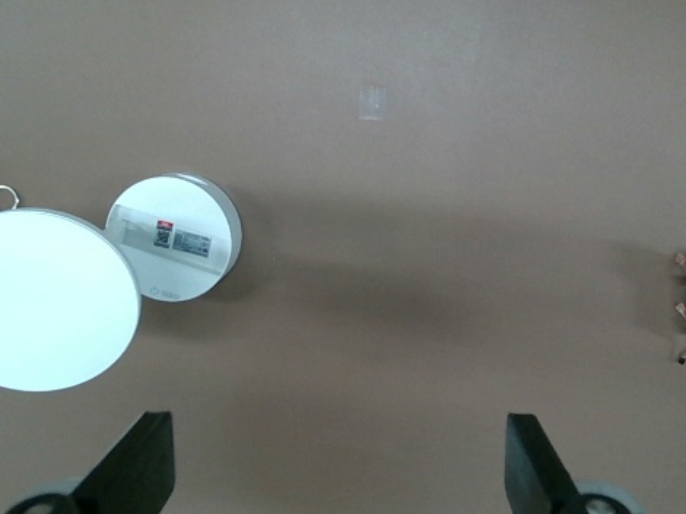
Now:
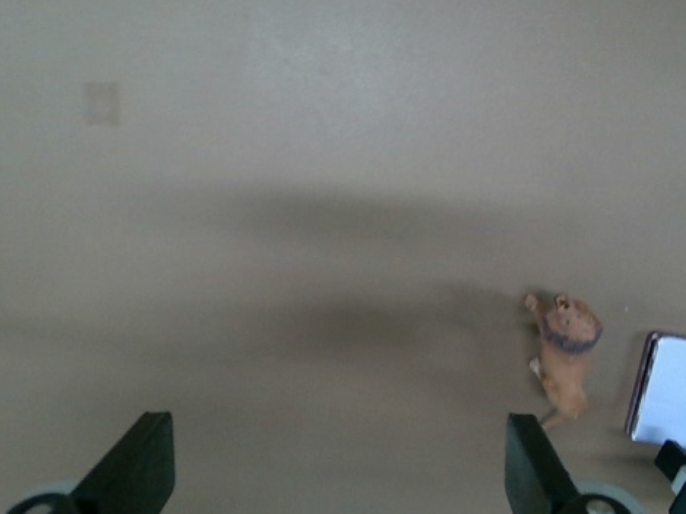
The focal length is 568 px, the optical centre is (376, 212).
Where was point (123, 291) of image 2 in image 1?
[376, 241]
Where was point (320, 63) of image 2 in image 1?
[533, 75]
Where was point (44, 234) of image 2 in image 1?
[323, 197]
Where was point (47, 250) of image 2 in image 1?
[324, 209]
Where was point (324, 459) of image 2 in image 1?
[514, 374]
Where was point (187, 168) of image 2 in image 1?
[430, 151]
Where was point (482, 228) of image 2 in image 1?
[646, 201]
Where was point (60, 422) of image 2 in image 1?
[321, 337]
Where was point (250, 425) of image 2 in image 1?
[461, 345]
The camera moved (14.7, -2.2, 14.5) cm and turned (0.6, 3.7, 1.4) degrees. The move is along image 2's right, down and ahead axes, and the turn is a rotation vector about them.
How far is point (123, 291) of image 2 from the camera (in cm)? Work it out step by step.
Match in image 1: (376, 241)
Lens distortion: small
With the camera's turn undone = (376, 241) rotated by (-0.6, -3.7, -1.4) degrees = (340, 247)
Parallax in x = 340 - 123 = 217 px
Pixels from centre = 340 - 376 = -36 px
Depth = (focal length · move right - pixels from centre · move ahead) / parallax = (568 · 14.7 - (-36) · 14.5) / 217 = (8349.6 - (-522)) / 217 = 8871.6 / 217 = 40.9 cm
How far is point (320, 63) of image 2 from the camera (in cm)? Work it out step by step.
Match in image 1: (533, 75)
Lens distortion: small
With the camera's turn undone = (533, 75) rotated by (-0.6, -3.7, -1.4) degrees = (491, 80)
Parallax in x = 491 - 320 = 171 px
Pixels from centre = 491 - 376 = 115 px
Depth = (focal length · move right - pixels from centre · move ahead) / parallax = (568 · 14.7 - 115 · 14.5) / 171 = (8349.6 - 1667.5) / 171 = 6682.1 / 171 = 39.1 cm
